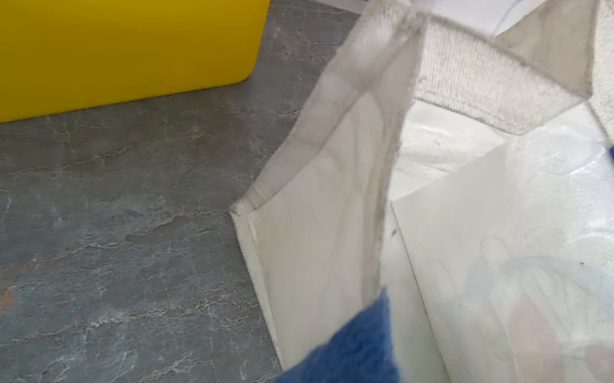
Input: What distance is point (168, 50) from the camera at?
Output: 25.1 centimeters
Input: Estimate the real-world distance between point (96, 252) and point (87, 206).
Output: 2.8 centimeters
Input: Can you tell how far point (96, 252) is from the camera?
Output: 27.0 centimeters
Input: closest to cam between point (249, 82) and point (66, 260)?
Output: Point (66, 260)
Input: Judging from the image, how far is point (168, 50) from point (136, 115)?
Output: 6.0 centimeters
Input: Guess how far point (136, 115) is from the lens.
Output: 29.1 centimeters
